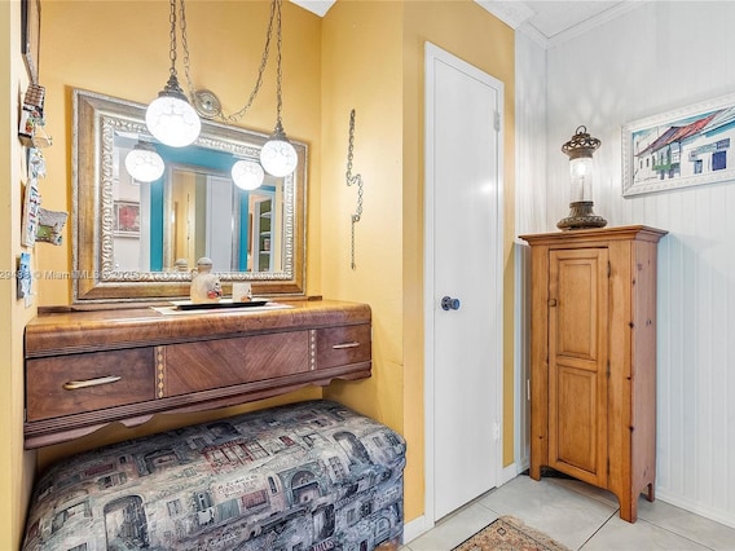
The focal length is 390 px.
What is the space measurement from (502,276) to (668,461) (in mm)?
1314

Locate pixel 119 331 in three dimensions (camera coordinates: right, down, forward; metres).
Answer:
(-0.82, 0.19, 1.34)

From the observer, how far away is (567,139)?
8.15 ft

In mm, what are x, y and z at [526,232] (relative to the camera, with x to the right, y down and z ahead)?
(1006, -274, 2448)

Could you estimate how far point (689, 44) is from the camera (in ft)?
6.49

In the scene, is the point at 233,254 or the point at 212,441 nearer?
the point at 212,441

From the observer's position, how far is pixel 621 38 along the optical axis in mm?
2228

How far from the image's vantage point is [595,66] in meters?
2.35

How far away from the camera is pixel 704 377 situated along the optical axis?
1.92 meters

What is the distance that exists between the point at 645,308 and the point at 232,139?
7.48 feet

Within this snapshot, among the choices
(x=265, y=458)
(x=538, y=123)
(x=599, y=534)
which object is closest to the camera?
(x=265, y=458)

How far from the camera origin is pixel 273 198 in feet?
7.06

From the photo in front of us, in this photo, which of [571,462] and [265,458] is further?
[571,462]

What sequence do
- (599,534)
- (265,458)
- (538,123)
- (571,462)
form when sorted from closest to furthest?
1. (265,458)
2. (599,534)
3. (571,462)
4. (538,123)

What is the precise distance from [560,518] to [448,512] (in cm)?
56

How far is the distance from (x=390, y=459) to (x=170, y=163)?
1.65 m

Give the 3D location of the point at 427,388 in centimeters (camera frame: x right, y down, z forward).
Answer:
(29, 55, 189)

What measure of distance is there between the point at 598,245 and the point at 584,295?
0.92ft

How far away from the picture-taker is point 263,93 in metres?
2.12

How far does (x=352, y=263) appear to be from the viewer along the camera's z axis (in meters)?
2.09

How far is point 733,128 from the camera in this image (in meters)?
1.81

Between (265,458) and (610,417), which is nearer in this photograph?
(265,458)

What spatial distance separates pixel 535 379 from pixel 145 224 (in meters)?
2.21
